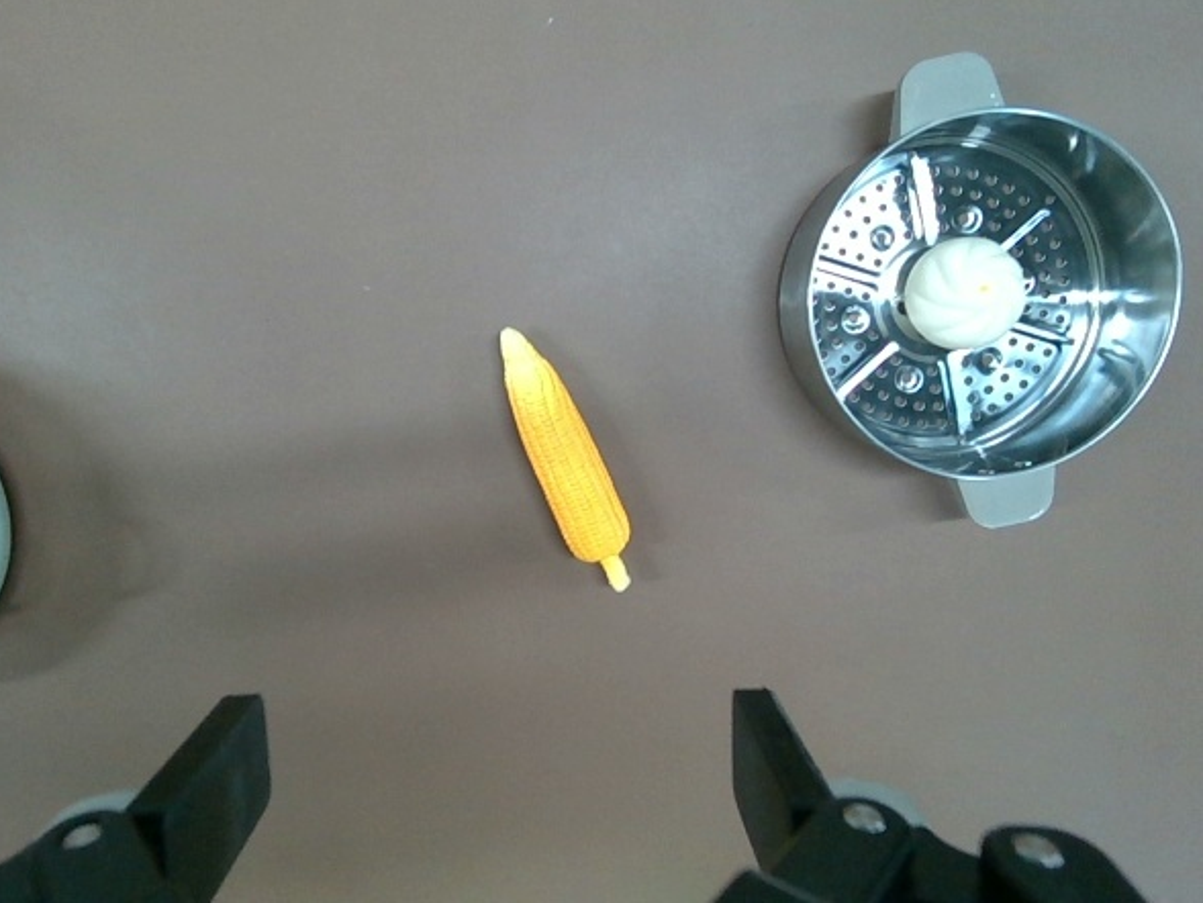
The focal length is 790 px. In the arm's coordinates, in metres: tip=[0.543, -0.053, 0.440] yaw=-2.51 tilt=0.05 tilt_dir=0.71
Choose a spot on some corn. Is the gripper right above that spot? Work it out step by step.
Corn: at (564, 458)
Where the gripper would land: (564, 431)
Gap right in the picture ≈ -0.001 m
Gap up in the picture ≈ -0.019 m
Picture right, in the arm's axes = (cos(yaw), sin(yaw)) = (cos(-2.51), sin(-2.51)) = (-0.807, -0.590)
Picture up, in the arm's axes = (-sin(yaw), cos(yaw)) = (0.590, -0.807)
Move = gap right * picture right + gap up * picture up = -0.001 * (-0.807, -0.590) + (-0.019) * (0.590, -0.807) = (-0.010, 0.016) m
Target = tip + move = (0.543, -0.053) + (-0.010, 0.016) = (0.533, -0.037) m
Distance to move = sqrt((-0.010)^2 + 0.016^2) = 0.019 m
Lined up (within 0.02 m)? 0.019 < 0.02, so yes
